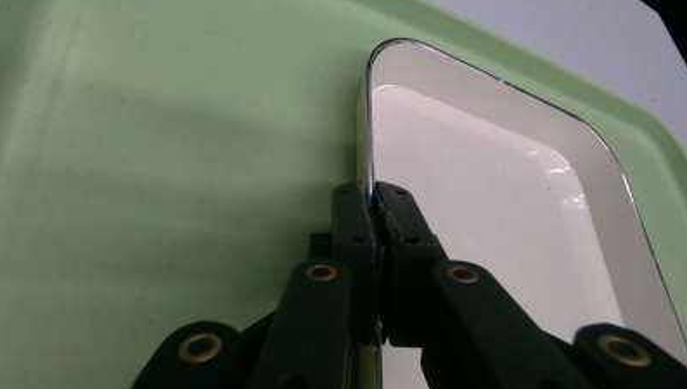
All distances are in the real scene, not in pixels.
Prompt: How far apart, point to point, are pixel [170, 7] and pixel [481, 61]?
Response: 15.3 centimeters

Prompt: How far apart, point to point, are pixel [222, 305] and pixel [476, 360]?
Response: 6.4 centimeters

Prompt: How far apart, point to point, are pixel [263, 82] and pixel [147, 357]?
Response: 8.8 centimeters

